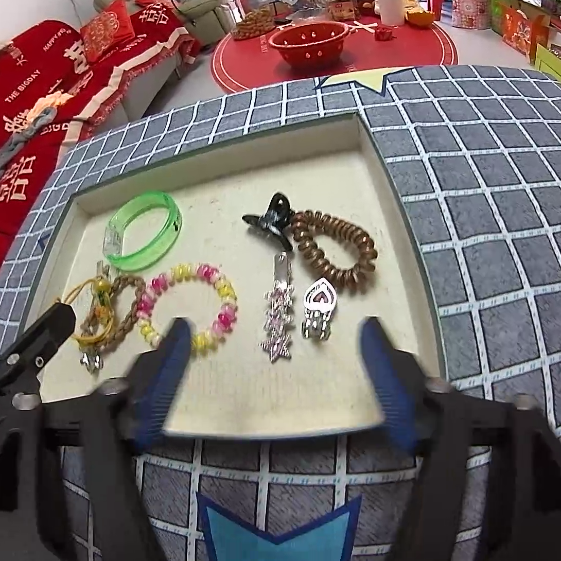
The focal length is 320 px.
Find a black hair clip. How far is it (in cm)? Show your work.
Position in the image: (276, 220)
Opposite edges: (267, 234), (289, 203)
Size in the image = sqrt((289 - 267)^2 + (234 - 203)^2) = 38 px
Actual size ≈ 2.4 cm
Distance from the camera = focal length * actual size / size in the image = 320 * 2.4 / 38 = 20.2 cm
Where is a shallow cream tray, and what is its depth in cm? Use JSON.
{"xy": [324, 164], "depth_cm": 24.6}
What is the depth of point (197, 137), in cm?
33.1
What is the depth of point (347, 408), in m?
0.14
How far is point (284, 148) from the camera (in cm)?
24.8
